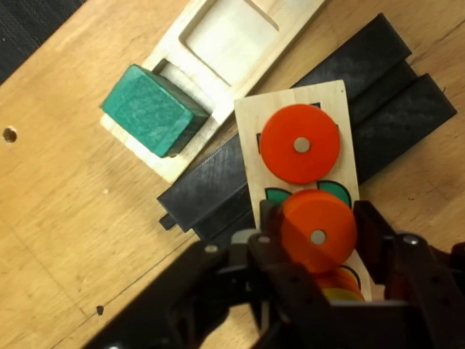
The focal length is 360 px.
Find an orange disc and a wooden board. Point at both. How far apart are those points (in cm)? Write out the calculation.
Orange disc: pixel (299, 139), depth: about 16.0 cm
Wooden board: pixel (224, 42), depth: about 19.8 cm
Difference across the image: about 6.9 cm
Depth difference = 19.8 - 16.0 = 3.8 cm
Distance = sqrt(difference across the image^2 + depth difference^2) = sqrt(6.9^2 + 3.8^2) = 7.9 cm
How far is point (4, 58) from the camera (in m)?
1.143
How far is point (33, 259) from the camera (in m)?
0.227
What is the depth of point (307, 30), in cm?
19.5
